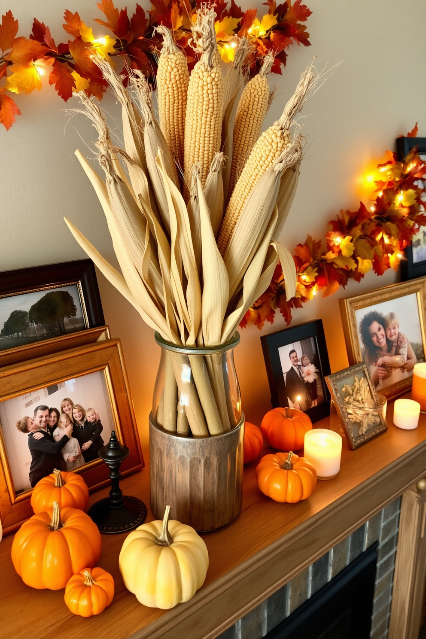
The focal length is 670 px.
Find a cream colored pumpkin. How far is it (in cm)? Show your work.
Pixel: (163, 562)
Opposite edges: (145, 604), (180, 522)
Apparent size = sqrt((180 - 145)^2 + (604 - 522)^2) = 89 px
Real size: about 9.9 cm
Depth = focal length * real size / apparent size = 670 * 9.9 / 89 = 74.5 cm
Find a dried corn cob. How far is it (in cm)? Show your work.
Pixel: (266, 155)
Opposite edges: (217, 243), (314, 68)
Apparent size = sqrt((314 - 217)^2 + (243 - 68)^2) = 200 px
Real size: about 22.1 cm
Depth = focal length * real size / apparent size = 670 * 22.1 / 200 = 74.0 cm
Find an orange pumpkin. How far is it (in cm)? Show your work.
Pixel: (55, 547)
Opposite edges: (16, 570), (94, 523)
Apparent size = sqrt((94 - 16)^2 + (570 - 523)^2) = 91 px
Real size: about 10.3 cm
Depth = focal length * real size / apparent size = 670 * 10.3 / 91 = 75.8 cm
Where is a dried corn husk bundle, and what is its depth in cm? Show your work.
Pixel: (194, 214)
Opposite edges: (194, 435), (200, 10)
Apparent size = sqrt((200 - 194)^2 + (435 - 10)^2) = 425 px
Real size: about 50.1 cm
Depth = focal length * real size / apparent size = 670 * 50.1 / 425 = 79.0 cm
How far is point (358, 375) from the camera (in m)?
1.186
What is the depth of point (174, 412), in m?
0.841
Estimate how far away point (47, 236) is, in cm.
90.2
